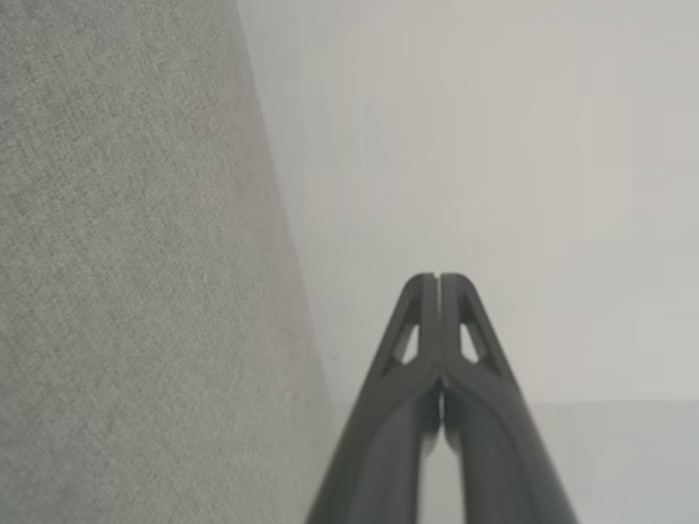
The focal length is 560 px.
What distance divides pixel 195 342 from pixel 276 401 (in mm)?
120

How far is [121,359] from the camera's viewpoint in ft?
0.75

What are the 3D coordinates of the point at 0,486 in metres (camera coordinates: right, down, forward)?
(-0.099, 0.064, 0.182)

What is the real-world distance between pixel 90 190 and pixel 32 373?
63mm

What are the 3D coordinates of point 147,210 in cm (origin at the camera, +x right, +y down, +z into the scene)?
(-8.1, -2.1, 24.1)

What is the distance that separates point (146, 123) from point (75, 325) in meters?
0.09

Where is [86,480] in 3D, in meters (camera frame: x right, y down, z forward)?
(-0.089, 0.074, 0.214)

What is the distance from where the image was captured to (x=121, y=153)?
22.5 cm

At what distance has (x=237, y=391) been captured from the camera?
0.33 meters

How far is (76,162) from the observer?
0.20 m

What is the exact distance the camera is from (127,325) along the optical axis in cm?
23.1

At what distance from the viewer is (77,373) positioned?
0.21 m

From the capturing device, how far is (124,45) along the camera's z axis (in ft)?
0.74

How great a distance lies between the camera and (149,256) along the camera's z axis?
0.24 m

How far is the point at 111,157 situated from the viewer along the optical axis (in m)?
0.22
